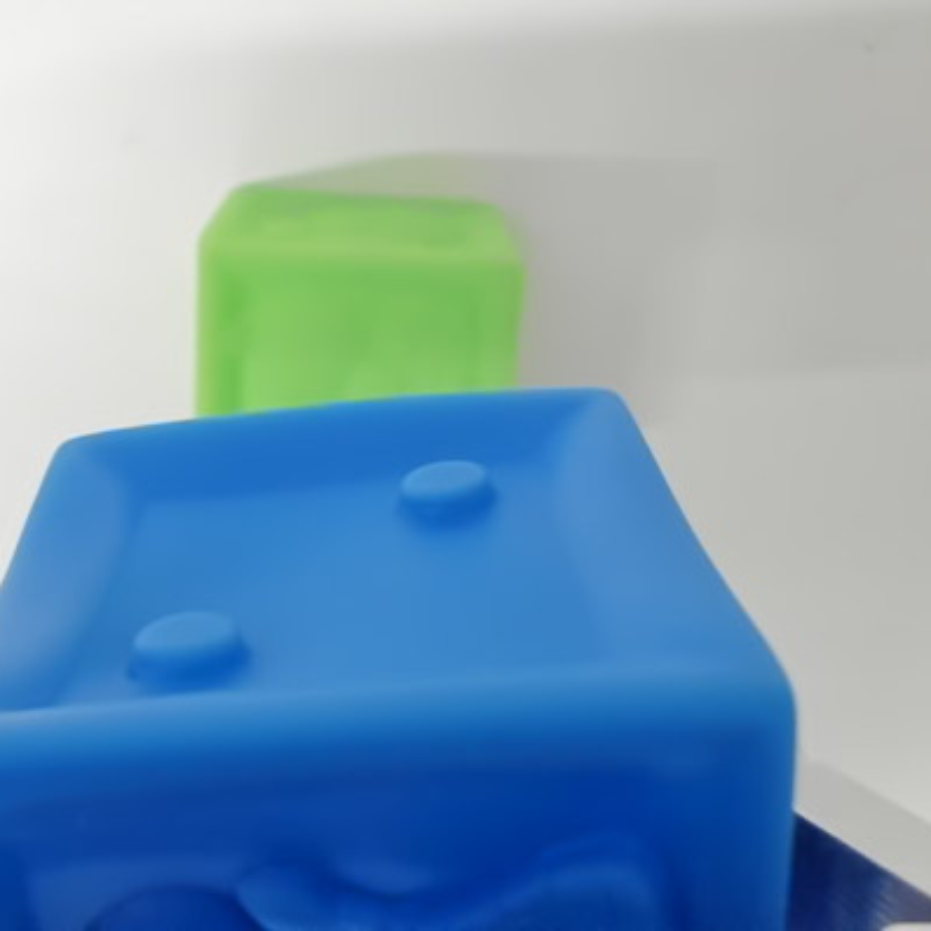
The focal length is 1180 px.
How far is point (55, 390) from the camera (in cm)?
25.2
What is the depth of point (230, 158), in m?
0.238
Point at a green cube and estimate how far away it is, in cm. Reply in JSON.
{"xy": [336, 296], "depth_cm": 19.3}
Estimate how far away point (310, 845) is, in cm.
7.5
